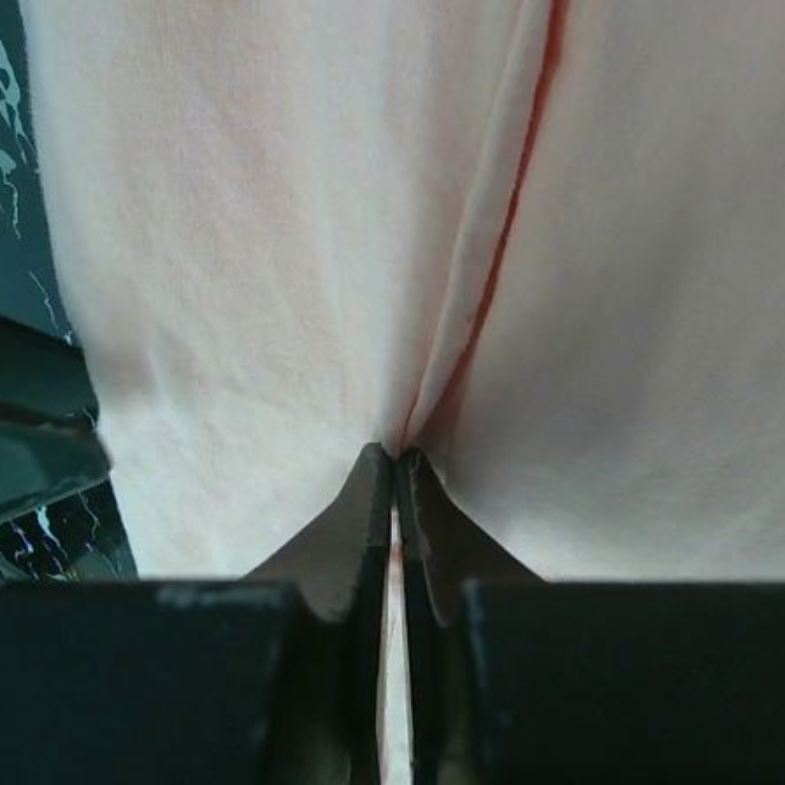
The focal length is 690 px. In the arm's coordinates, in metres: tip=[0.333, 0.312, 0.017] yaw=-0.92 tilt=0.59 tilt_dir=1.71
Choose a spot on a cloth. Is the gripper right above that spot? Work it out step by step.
Cloth: pixel (589, 222)
Going straight down, the gripper lands at: (394, 460)
Offset right in the image ≈ 0.034 m
Offset up in the image ≈ 0.061 m
Image right, in the arm's axes = (cos(yaw), sin(yaw)) = (cos(-0.92), sin(-0.92)) = (0.606, -0.796)
Image up, in the arm's axes = (-sin(yaw), cos(yaw)) = (0.796, 0.606)
Move = offset right · image right + offset up · image up = 0.034 · (0.606, -0.796) + 0.061 · (0.796, 0.606) = (0.069, 0.010) m
Goal = tip + move = (0.333, 0.312) + (0.069, 0.010) = (0.402, 0.322) m
Length of the move = √(0.069² + 0.010²) = 0.070 m
Lined up (within 0.02 m)? 0.070 ≥ 0.02, so no
